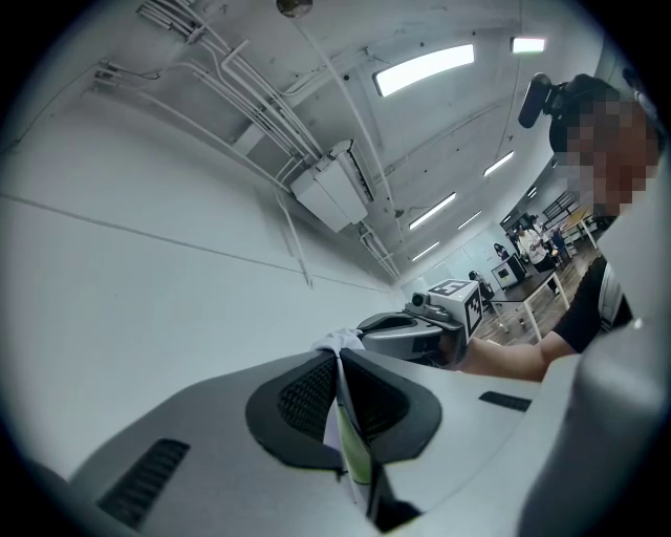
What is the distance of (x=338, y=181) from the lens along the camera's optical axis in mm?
1445

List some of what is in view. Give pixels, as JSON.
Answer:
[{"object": "cloth", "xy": [342, 341]}]

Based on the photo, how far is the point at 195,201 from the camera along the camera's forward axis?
62.2 cm

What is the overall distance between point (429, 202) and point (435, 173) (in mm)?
1095

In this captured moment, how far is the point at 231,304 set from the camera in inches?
21.57

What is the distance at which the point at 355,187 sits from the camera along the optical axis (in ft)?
5.454

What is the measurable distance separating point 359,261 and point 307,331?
2.730 metres

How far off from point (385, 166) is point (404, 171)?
25.43 inches

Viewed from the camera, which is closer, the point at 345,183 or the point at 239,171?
the point at 239,171

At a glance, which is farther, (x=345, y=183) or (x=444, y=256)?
(x=444, y=256)

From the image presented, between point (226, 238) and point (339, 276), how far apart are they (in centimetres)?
124.4

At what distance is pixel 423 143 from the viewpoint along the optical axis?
6.452 feet

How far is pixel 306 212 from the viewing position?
2.014 meters

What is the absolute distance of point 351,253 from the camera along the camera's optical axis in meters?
3.255

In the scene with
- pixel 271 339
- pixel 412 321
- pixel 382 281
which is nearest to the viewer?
pixel 412 321

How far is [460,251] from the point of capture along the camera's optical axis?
5.378 metres

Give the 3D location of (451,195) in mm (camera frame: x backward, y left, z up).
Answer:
(-2695, -2421, 1523)

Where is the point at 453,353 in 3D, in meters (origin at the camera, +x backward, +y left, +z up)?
(-0.154, -0.146, -0.105)
